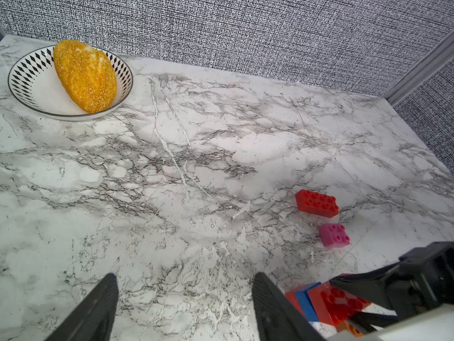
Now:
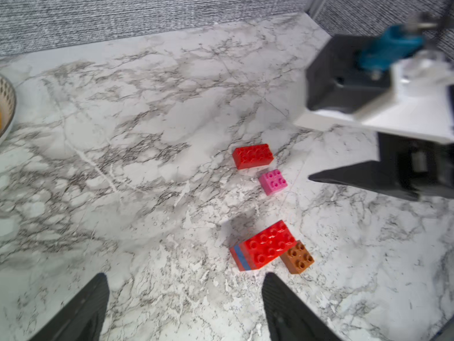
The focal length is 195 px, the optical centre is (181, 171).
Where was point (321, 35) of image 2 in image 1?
[400, 122]
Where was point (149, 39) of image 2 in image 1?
[238, 76]
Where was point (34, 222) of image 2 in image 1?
[114, 181]
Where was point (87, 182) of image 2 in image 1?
[163, 167]
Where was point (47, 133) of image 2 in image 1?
[142, 118]
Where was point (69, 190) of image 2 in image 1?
[148, 168]
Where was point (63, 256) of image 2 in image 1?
[129, 218]
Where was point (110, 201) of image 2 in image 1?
[178, 190]
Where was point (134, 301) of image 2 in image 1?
[179, 287]
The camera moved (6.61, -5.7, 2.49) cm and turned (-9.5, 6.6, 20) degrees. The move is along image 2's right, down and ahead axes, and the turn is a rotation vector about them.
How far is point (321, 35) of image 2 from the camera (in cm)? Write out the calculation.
Match in image 1: (400, 122)
Lens distortion: small, but non-square pixels can throw off triangulation
Depth by eye: about 54.4 cm
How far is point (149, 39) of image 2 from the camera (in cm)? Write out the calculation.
Match in image 1: (238, 76)
Lens distortion: small, but non-square pixels can throw off triangulation
Depth by eye: about 45.1 cm
